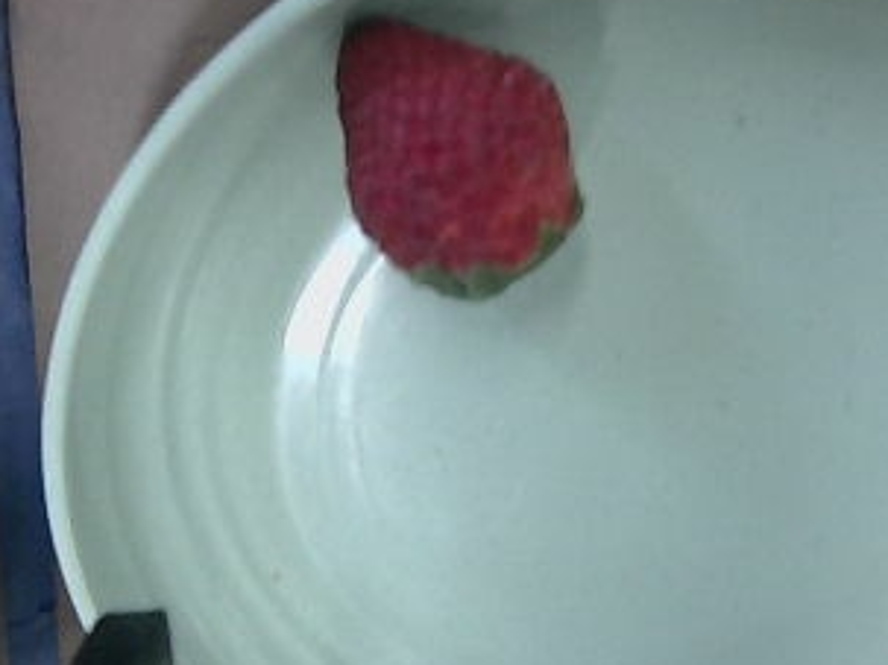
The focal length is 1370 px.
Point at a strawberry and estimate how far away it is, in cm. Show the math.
Pixel: (461, 174)
Endpoints: (449, 37), (475, 297)
Apparent size = sqrt((475 - 449)^2 + (297 - 37)^2) = 261 px
True size ≈ 3.4 cm
Depth = focal length * true size / apparent size = 1370 * 3.4 / 261 = 17.8 cm
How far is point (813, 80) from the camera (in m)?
0.191
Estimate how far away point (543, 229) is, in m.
0.180
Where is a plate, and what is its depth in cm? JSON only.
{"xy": [584, 587], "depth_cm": 24.0}
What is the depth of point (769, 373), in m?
0.218
